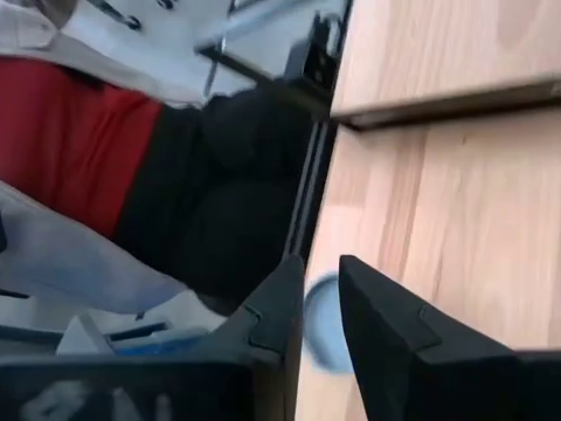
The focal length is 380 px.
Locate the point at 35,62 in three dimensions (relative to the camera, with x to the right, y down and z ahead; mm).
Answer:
(-364, -220, 570)

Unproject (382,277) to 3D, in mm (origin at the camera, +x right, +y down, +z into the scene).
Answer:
(24, 15, 87)

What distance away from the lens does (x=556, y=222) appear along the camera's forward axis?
0.23 meters

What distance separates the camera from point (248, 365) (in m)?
0.03

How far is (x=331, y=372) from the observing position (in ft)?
0.77

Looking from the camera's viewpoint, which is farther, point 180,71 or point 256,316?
point 180,71

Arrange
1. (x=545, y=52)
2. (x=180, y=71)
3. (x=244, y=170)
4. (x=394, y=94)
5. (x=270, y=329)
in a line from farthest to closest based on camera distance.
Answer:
1. (x=180, y=71)
2. (x=244, y=170)
3. (x=394, y=94)
4. (x=545, y=52)
5. (x=270, y=329)

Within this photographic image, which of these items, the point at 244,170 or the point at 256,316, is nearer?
the point at 256,316

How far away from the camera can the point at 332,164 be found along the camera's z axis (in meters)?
0.36

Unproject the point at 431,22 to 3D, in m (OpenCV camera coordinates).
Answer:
(0.112, -0.139, 0.277)

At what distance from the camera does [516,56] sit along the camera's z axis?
0.23 metres

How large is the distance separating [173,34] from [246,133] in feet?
8.47

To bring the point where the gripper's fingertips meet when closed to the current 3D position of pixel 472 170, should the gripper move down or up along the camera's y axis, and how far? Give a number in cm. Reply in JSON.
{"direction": "up", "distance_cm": 4.8}

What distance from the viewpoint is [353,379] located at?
285 millimetres

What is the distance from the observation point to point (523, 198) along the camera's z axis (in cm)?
24.2

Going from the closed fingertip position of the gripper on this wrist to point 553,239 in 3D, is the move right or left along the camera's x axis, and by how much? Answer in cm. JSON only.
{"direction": "right", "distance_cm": 15.2}

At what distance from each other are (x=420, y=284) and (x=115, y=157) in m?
0.52

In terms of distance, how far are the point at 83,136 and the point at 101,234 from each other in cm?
15.8

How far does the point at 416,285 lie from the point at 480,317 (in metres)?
0.05

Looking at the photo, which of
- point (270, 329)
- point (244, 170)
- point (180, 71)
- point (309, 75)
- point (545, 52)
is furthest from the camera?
point (180, 71)

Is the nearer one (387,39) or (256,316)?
(256,316)

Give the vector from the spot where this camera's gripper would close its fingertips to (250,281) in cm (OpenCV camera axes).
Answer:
(-6.1, 9.5, 50.5)

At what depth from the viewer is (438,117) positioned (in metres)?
0.29

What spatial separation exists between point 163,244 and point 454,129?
0.49 m

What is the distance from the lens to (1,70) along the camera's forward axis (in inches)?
21.52

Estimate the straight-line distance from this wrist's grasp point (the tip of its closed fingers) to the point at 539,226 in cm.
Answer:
19.2

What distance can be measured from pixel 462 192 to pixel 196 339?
813 millimetres
